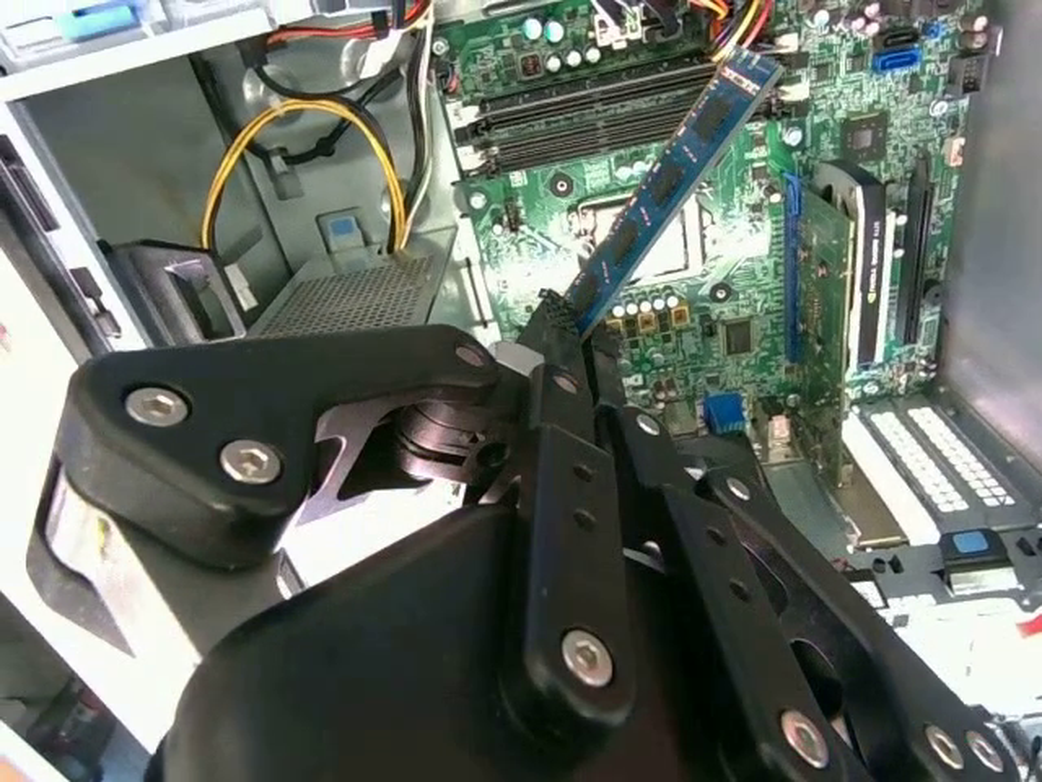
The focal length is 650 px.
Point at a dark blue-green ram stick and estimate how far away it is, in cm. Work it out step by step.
Pixel: (743, 80)
Endpoints: (576, 325), (759, 56)
Apparent size = √((759 − 576)² + (325 − 56)²) = 325 px
True size ≈ 6.9 cm
Depth = focal length × true size / apparent size = 650 × 6.9 / 325 = 13.8 cm
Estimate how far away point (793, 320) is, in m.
0.346
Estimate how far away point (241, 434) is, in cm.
7.6
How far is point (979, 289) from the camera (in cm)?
32.3
